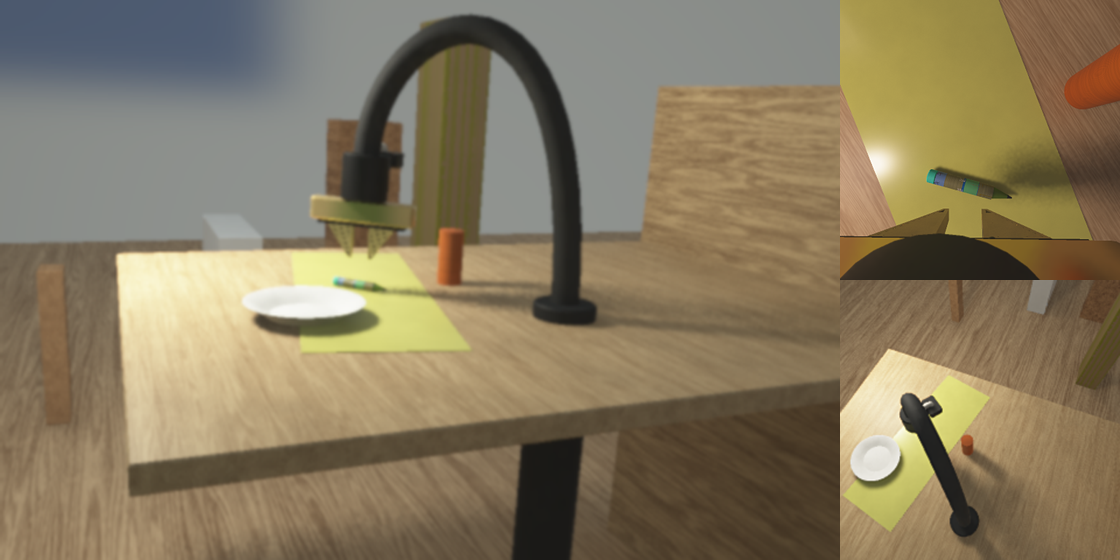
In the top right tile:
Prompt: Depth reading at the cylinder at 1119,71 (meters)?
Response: Its depth is about 0.110 meters.

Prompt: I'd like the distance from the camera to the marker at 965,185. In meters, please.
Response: 0.170 meters or so.

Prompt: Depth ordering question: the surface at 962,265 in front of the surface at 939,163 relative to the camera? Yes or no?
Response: Yes

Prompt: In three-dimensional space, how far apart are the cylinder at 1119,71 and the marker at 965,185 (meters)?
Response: approx 0.152 meters

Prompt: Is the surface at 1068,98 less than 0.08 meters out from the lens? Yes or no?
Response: No

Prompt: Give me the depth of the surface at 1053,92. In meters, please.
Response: About 0.181 meters from the camera.

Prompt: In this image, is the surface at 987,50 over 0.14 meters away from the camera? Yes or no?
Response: Yes

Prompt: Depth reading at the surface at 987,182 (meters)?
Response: It's 0.184 meters away.

